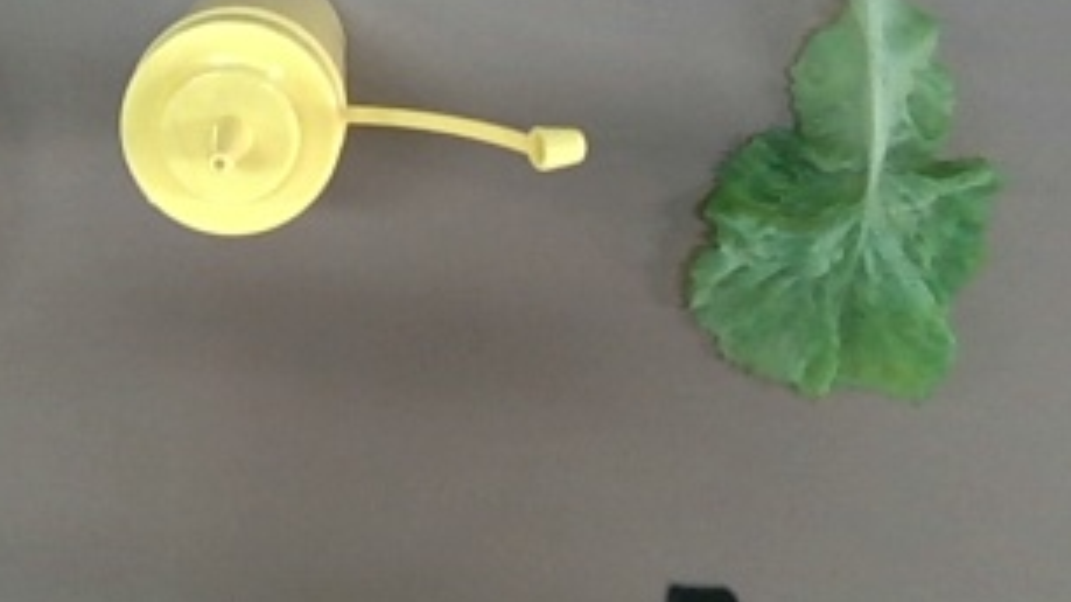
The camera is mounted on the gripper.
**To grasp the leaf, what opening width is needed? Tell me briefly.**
In reality, the leaf is 4.1 inches wide.

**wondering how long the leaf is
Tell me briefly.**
The overall length of the leaf works out to 6.3 inches.

